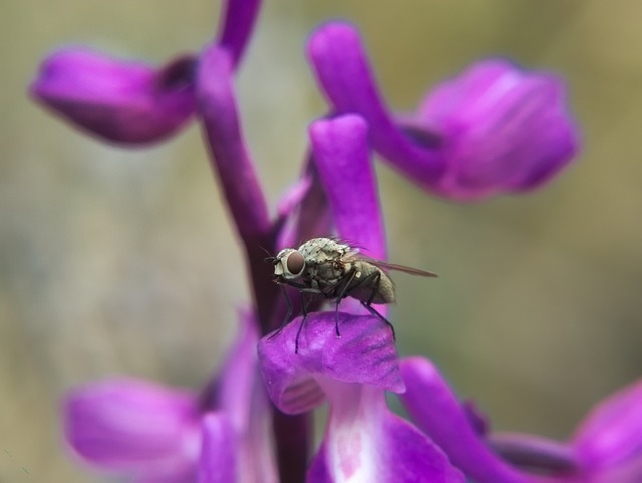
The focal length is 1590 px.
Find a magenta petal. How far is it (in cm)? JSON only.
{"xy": [115, 95], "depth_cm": 8.6}
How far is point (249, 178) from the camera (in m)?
0.079
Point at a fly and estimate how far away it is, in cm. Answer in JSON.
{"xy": [337, 277], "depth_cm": 7.0}
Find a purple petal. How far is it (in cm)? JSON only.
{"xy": [350, 187], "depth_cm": 7.5}
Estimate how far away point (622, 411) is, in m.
0.088
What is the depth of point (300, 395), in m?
0.073
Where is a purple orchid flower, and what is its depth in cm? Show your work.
Pixel: (454, 122)
Opposite edges: (316, 74), (571, 158)
Size in pixels = √((571 - 316)² + (158 - 74)²) = 268 px
Physical size ≈ 1.5 cm
Distance from the camera = focal length × physical size / size in pixels = 1590 × 1.5 / 268 = 8.9 cm
